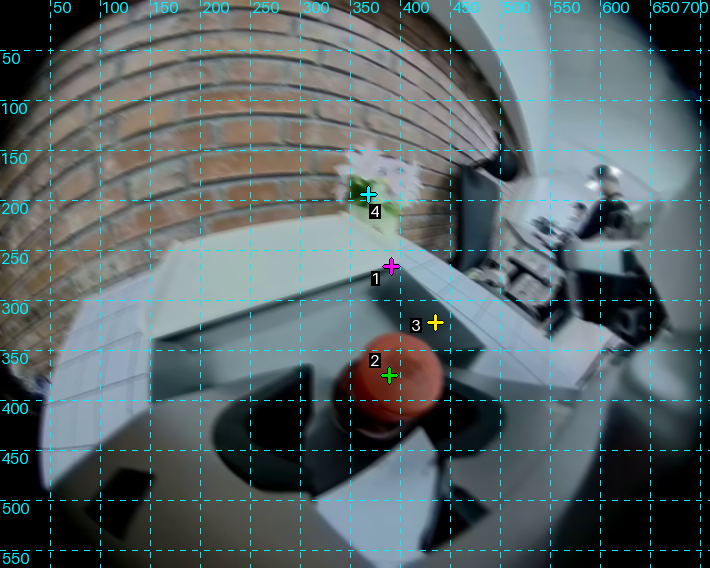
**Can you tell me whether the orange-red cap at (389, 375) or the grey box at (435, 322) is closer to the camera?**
orange-red cap

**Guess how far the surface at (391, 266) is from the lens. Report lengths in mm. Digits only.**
191

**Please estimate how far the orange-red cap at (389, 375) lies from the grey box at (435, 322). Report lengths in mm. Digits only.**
119

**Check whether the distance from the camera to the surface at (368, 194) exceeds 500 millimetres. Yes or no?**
no

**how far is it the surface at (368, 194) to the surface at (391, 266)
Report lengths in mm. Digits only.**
162

